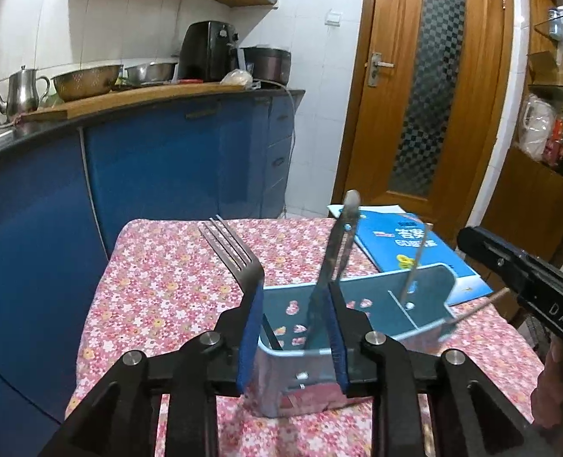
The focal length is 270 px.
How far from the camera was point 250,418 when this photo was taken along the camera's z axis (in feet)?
0.624

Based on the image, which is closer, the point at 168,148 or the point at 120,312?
the point at 120,312

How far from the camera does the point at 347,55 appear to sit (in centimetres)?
117.7

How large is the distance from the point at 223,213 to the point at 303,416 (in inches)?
33.30

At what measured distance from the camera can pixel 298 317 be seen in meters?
0.210

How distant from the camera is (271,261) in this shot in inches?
15.08

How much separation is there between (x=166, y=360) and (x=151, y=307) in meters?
0.244

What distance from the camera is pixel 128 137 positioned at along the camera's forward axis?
46.1 centimetres

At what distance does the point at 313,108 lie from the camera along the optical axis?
1389 mm

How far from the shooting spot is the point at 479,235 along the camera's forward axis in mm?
138

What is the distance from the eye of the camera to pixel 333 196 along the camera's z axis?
1582mm

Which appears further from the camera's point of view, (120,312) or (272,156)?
(272,156)

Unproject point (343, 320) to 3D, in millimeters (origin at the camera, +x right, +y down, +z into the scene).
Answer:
(22, 33, 90)

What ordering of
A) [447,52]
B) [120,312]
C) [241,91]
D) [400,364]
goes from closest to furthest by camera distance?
[400,364] → [120,312] → [241,91] → [447,52]

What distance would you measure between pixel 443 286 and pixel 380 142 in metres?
1.200

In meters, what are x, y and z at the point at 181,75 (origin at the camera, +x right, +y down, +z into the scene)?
(-0.438, -0.650, 0.936)

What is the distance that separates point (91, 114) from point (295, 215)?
58.47 inches

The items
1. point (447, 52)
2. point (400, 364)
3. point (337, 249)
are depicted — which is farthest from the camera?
point (447, 52)

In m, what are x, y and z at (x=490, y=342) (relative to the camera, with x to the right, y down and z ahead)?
(0.282, 0.161, 0.254)

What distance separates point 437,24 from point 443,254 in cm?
126.5

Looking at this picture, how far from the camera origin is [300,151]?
153.6cm

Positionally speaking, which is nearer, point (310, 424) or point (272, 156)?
point (310, 424)

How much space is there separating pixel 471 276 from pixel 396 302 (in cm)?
27.9
